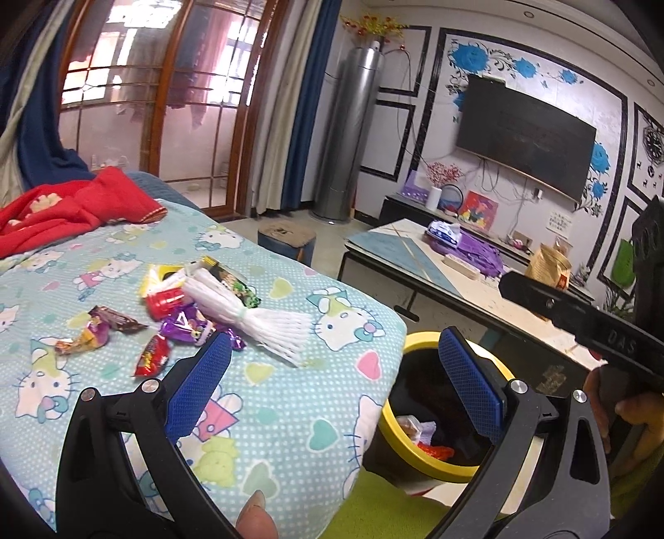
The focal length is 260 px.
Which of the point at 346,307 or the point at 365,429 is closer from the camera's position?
the point at 365,429

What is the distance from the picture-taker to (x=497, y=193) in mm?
1792

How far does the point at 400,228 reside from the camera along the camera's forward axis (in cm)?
126.9

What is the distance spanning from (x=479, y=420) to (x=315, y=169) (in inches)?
103.61

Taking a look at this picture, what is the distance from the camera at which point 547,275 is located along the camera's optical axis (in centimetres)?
67.7

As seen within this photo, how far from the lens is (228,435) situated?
151mm

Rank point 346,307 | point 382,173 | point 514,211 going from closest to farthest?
1. point 346,307
2. point 514,211
3. point 382,173

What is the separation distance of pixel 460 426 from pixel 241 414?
43.8 centimetres

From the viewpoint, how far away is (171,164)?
152.2 cm

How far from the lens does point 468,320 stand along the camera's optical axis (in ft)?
2.43

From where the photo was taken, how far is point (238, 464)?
13.2 centimetres

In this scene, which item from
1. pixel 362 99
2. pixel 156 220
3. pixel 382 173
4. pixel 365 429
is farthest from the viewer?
pixel 382 173

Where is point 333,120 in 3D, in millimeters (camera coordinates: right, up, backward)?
(11, 1362, -2156)

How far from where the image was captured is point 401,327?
1.106 ft

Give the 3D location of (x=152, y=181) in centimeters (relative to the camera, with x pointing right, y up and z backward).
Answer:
(-89.1, 41.0, -99.0)

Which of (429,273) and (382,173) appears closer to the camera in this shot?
(429,273)

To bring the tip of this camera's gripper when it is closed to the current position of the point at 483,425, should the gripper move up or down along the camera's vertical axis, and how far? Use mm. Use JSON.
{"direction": "down", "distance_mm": 18}

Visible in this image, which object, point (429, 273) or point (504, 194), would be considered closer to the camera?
point (429, 273)

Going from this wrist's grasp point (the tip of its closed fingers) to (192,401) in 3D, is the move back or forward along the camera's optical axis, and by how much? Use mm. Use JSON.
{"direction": "back", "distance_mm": 60}

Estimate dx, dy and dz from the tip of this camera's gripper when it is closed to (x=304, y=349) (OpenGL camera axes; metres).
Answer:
(-0.028, -0.054, -0.125)

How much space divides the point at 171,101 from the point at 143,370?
6.264 feet

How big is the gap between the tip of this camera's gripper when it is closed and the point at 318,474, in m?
0.12

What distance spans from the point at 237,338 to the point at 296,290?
121 mm

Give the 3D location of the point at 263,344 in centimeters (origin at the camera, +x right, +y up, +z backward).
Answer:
(-6.7, -7.9, -23.8)

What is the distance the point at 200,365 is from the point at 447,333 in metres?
0.10

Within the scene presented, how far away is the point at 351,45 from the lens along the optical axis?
1.92 metres

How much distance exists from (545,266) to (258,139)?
2.10 meters
